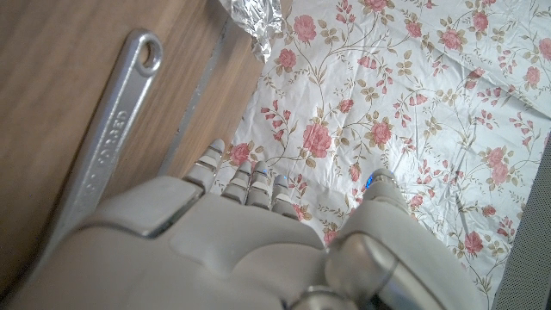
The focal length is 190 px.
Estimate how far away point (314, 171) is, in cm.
50.3
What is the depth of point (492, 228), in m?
0.567
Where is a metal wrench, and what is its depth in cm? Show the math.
Location: (110, 129)
Edge pixels: (80, 150), (115, 165)
Size in pixels = sqrt((115 - 80)^2 + (165 - 150)^2) = 38 px
Real size: about 2.1 cm
Depth = focal length * real size / size in pixels = 190 * 2.1 / 38 = 10.5 cm
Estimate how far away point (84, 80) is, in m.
0.091
